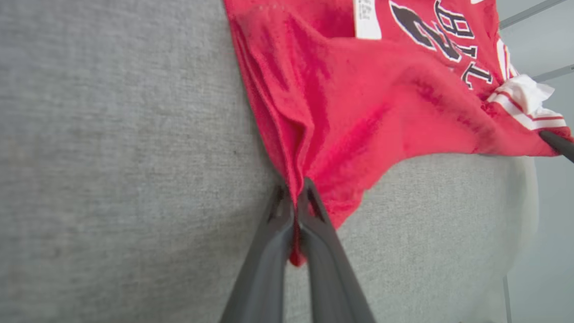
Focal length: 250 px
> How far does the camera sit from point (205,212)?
roughly 3.6 inches
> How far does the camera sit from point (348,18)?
roughly 4.9 inches
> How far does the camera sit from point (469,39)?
roughly 9.5 inches
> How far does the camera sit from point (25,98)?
roughly 2.6 inches
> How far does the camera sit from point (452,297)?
roughly 7.6 inches
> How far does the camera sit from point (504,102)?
roughly 9.0 inches
